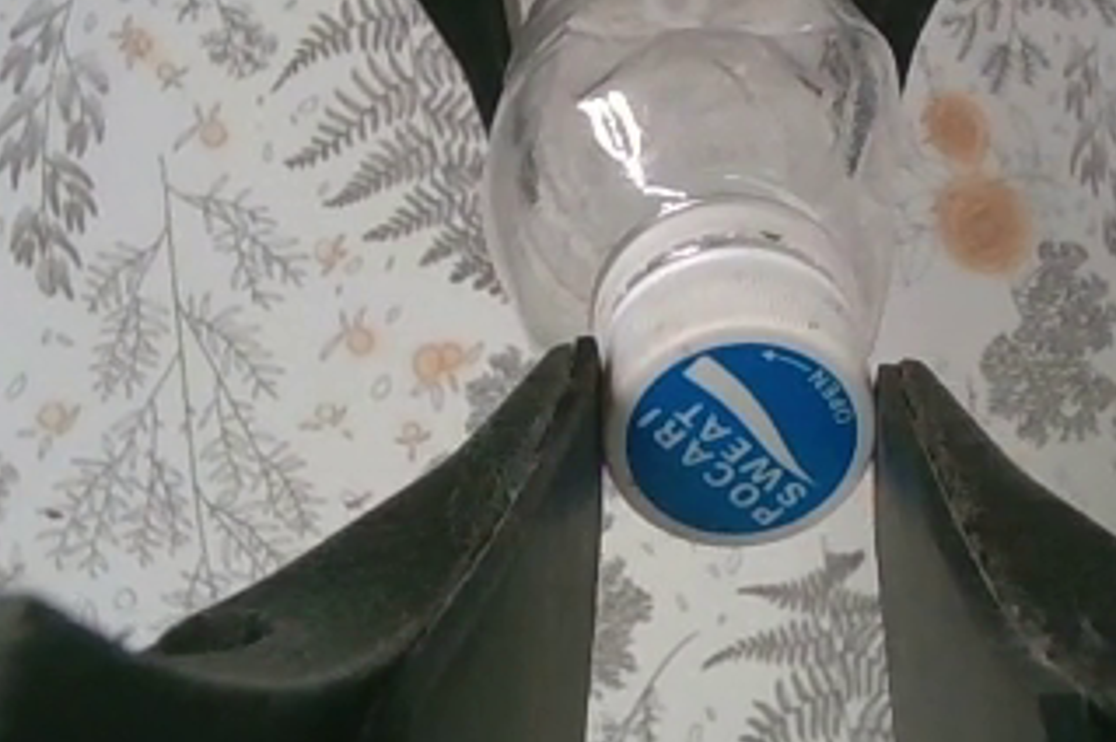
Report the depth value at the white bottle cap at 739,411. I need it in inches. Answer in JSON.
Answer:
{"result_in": 5.6}
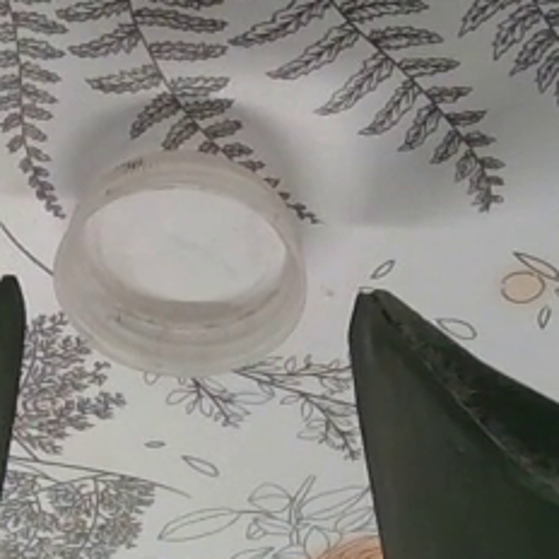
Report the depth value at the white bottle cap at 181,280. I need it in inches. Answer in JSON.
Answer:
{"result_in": 6.7}
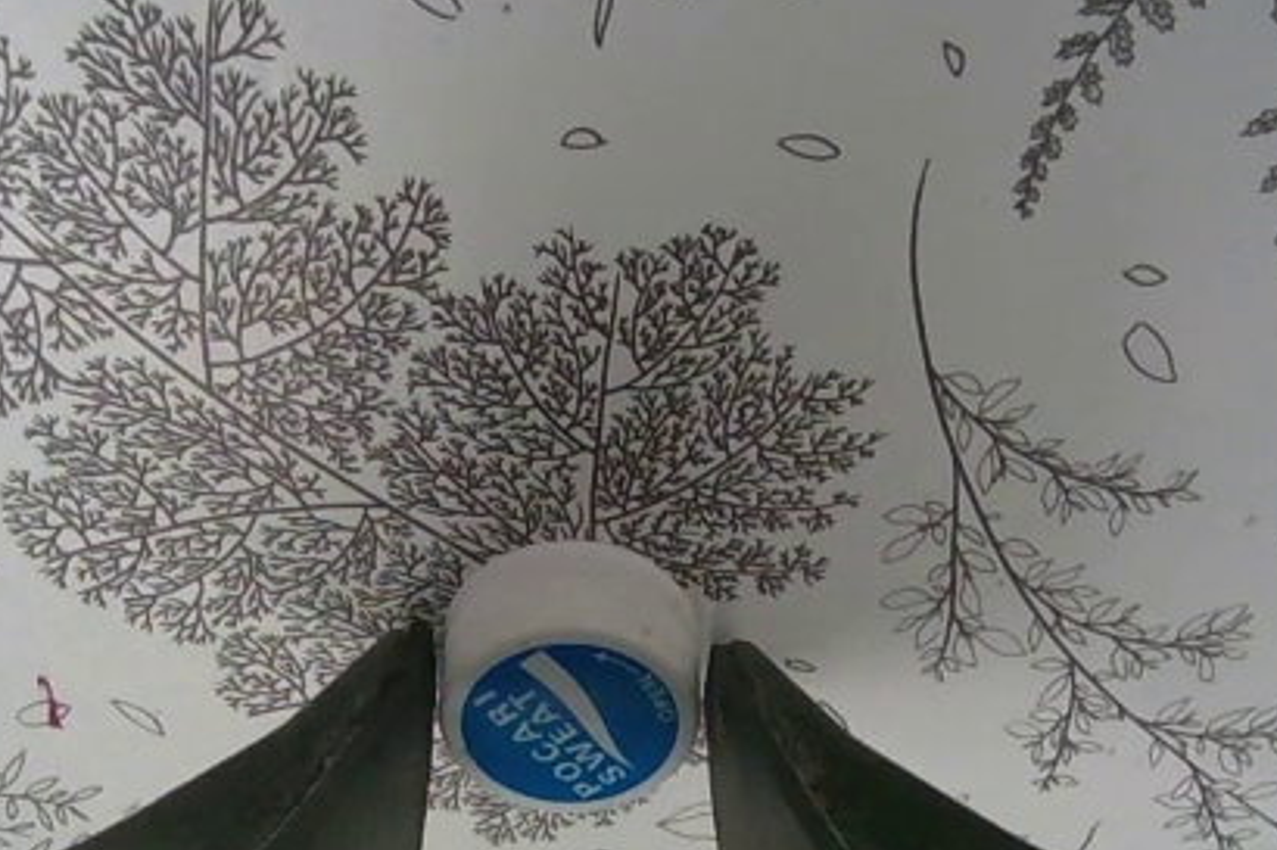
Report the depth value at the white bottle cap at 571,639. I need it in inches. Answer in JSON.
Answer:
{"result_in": 5.2}
